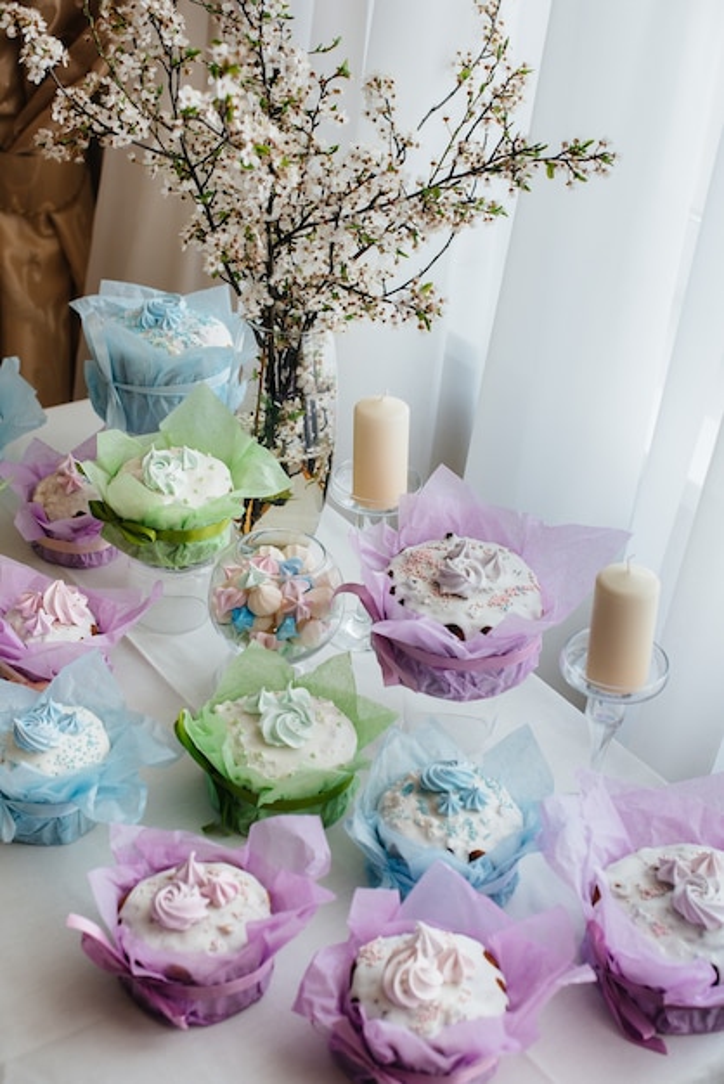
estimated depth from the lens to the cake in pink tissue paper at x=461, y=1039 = 5.2 ft
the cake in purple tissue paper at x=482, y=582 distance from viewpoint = 6.2 ft
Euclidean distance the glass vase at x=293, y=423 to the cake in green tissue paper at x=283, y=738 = 1.3 ft
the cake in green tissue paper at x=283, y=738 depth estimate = 6.0 ft
